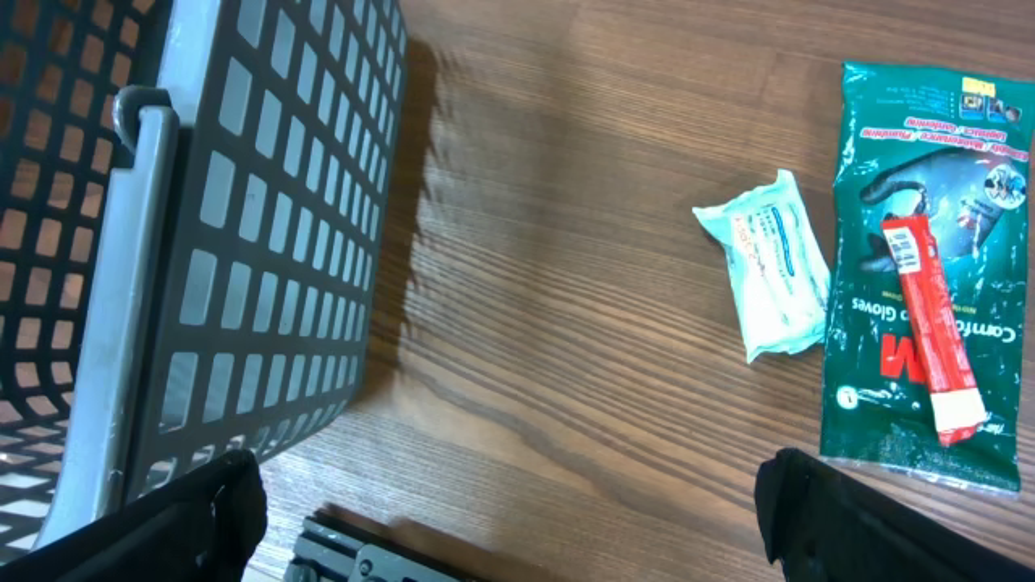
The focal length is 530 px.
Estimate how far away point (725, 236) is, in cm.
36.8
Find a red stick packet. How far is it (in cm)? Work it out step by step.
Position in the image: (958, 404)
Edges: (905, 216), (965, 438)
Size in pixels = √((965 - 905)² + (438 - 216)²) = 230 px
Real size ≈ 15.3 cm
Distance = focal length × real size / size in pixels = 530 × 15.3 / 230 = 35.3 cm
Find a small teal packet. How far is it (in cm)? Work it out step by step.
Position in the image: (760, 227)
Edges: (744, 193), (800, 350)
Size in pixels = √((800 - 744)² + (350 - 193)²) = 167 px
Real size ≈ 11.5 cm
Distance = focal length × real size / size in pixels = 530 × 11.5 / 167 = 36.5 cm
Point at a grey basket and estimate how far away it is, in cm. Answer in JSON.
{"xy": [235, 264], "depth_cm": 20.4}
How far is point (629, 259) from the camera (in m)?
0.407
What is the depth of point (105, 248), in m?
0.160
